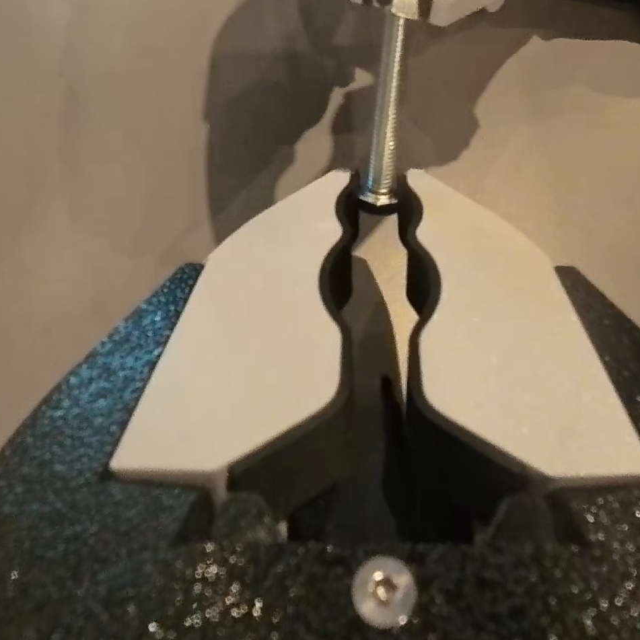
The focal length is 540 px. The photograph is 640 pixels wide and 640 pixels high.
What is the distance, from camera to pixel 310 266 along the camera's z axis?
95mm

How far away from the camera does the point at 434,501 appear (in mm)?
150

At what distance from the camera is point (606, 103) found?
0.192 metres

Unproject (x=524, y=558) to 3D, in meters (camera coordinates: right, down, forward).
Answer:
(0.020, 0.022, 0.056)

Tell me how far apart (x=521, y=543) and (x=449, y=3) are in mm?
83

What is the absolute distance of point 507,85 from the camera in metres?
0.191

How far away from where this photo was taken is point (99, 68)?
18.1cm

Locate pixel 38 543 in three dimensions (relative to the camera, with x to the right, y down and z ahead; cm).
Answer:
(-2.9, 2.2, 6.6)

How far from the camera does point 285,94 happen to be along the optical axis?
18.3cm

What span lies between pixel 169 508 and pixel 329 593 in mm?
21

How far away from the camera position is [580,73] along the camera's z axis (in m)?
0.195

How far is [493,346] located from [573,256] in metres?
0.113

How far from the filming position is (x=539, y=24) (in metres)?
0.201

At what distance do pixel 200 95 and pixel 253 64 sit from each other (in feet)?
0.076

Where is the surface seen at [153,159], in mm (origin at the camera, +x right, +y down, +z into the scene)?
(-52, -53, 173)

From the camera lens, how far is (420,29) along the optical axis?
19.6 cm
